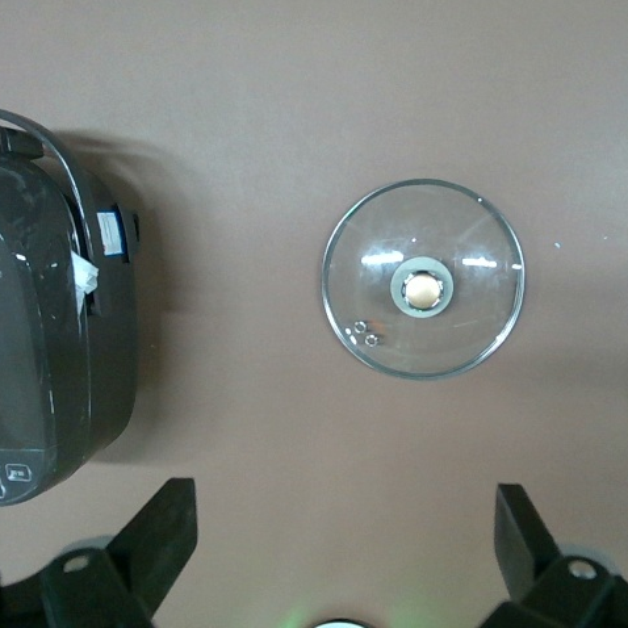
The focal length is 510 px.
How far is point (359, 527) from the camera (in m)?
0.679
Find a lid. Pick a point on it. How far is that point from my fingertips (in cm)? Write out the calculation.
Where the fingertips would meet: at (346, 510), depth ≈ 16.4 cm
Lid: at (422, 267), depth ≈ 56.4 cm
Ahead = object depth − fingertip depth = 56.4 − 16.4 = 40.0 cm
Right of the fingertips ≈ 5.9 cm
Down from the fingertips ≈ -11.9 cm
Straight-line distance = √(ahead² + right² + down²) = √(40.0² + 5.9² + (-11.9)²) = 42.1 cm
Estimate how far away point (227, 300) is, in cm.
62.6
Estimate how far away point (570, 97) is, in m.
0.565
